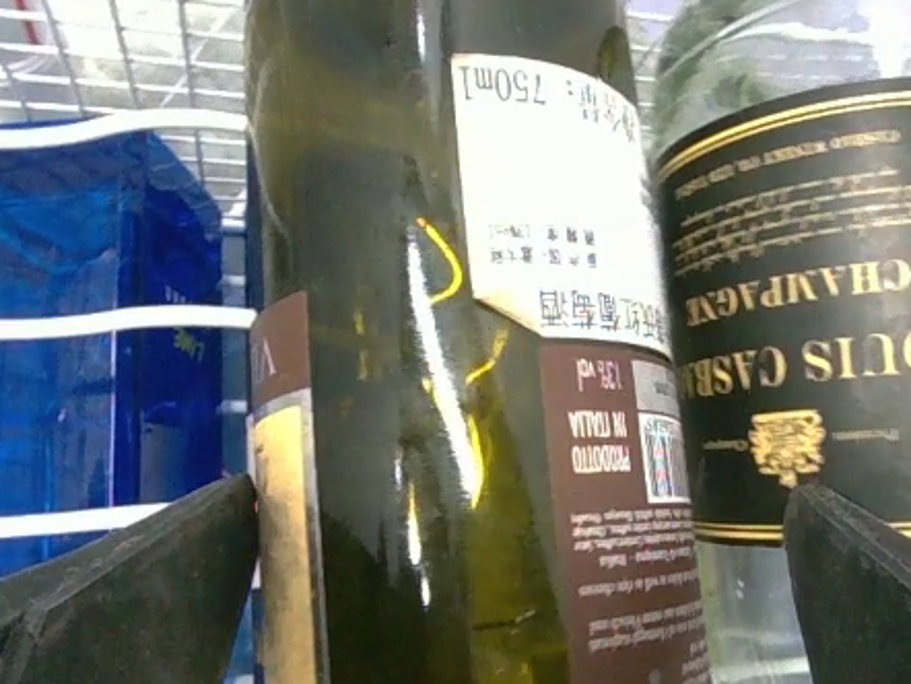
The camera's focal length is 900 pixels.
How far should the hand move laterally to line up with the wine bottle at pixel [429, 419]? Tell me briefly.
1.1 cm left or so.
